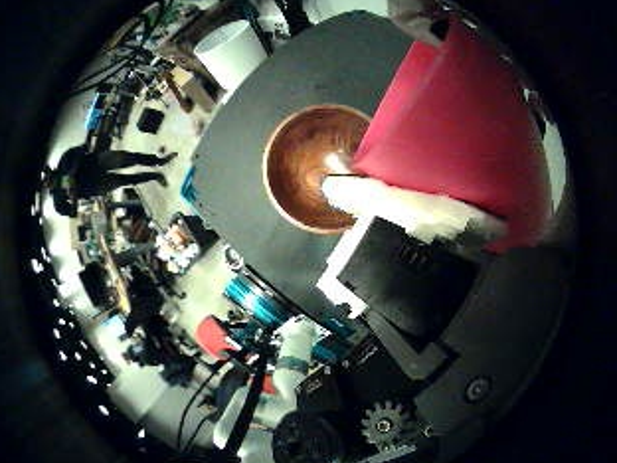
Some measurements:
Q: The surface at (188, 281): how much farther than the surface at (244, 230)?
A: Close to 149.4 centimetres.
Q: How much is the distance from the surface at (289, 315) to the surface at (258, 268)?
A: 23.2 centimetres or so.
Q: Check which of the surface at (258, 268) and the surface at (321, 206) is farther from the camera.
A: Farther: the surface at (258, 268)
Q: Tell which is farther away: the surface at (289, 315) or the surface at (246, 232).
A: The surface at (289, 315), I'd say.
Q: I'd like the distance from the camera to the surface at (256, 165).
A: Estimated at 30.2 centimetres.
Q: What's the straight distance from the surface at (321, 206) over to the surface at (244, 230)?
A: 19.8 centimetres
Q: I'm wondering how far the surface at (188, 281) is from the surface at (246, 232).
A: ~235.1 centimetres
